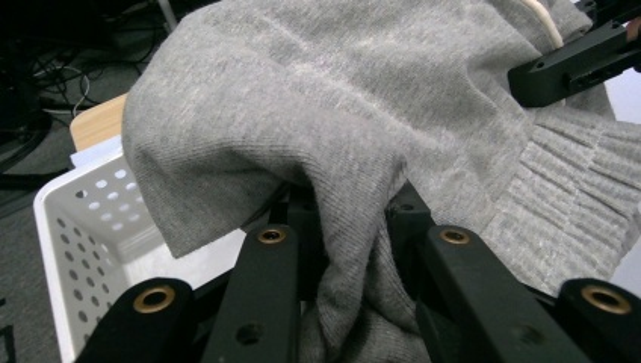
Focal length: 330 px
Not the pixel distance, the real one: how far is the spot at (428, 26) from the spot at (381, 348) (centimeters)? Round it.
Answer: ~13 centimetres
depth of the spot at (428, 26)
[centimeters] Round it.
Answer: ~14 centimetres
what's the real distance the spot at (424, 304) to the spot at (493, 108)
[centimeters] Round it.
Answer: ~10 centimetres
